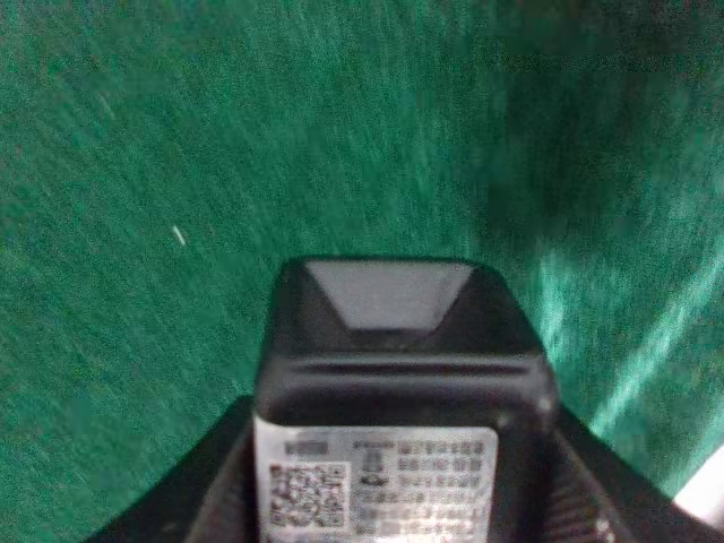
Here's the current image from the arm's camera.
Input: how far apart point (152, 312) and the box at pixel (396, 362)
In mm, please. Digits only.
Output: 180
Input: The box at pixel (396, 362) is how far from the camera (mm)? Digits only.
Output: 90
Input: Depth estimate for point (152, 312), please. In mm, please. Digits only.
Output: 251
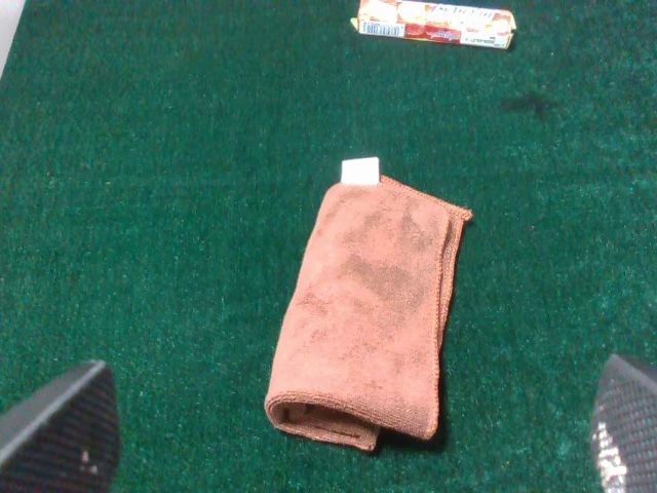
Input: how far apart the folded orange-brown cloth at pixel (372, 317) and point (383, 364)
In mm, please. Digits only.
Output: 30
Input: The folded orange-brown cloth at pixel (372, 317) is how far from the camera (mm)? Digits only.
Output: 371
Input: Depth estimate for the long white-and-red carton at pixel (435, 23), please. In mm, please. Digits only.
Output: 523
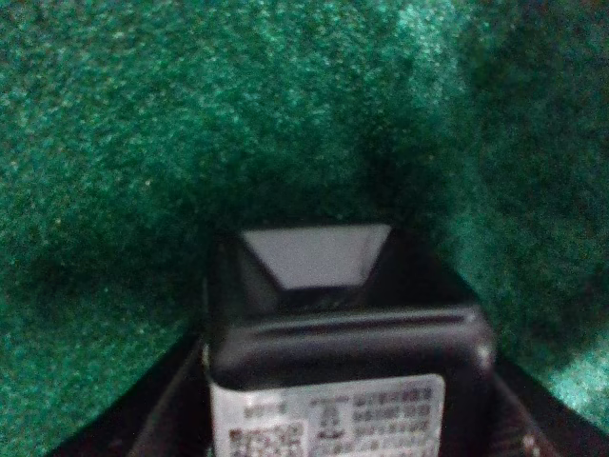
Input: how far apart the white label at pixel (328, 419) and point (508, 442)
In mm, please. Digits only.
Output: 26
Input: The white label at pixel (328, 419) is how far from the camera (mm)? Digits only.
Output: 81
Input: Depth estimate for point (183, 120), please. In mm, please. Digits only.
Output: 105
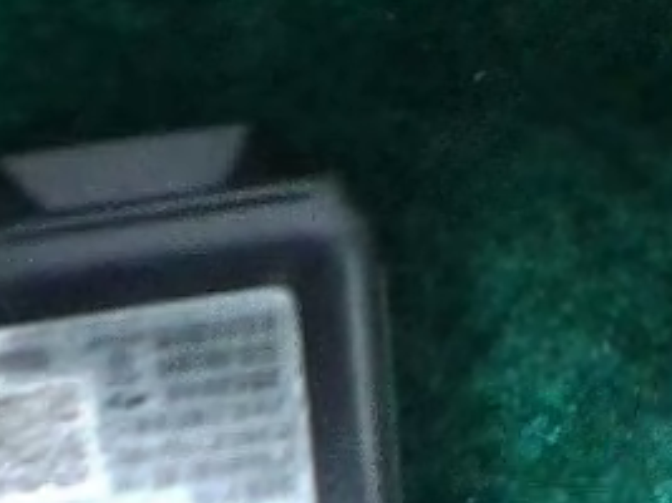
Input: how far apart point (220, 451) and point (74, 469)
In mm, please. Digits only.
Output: 14
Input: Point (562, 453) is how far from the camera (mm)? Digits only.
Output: 196
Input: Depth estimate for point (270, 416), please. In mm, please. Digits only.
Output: 140
